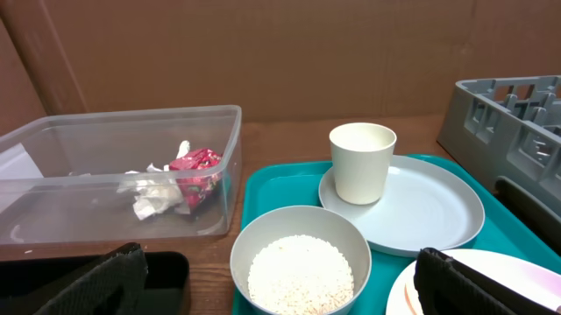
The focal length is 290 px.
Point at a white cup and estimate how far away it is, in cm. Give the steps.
Pixel: (363, 140)
Edges: (363, 122), (363, 204)
Apparent size = 204 − 122 = 82 px
Physical size ≈ 10.2 cm
Depth = focal length × physical size / apparent size = 290 × 10.2 / 82 = 36.1 cm
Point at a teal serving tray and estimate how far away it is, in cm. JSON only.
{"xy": [283, 184], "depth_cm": 41.3}
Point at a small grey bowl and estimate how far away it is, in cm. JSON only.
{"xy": [296, 220], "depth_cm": 30.0}
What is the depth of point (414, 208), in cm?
34.8
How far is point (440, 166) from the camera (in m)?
0.415
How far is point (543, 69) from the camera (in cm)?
55.8
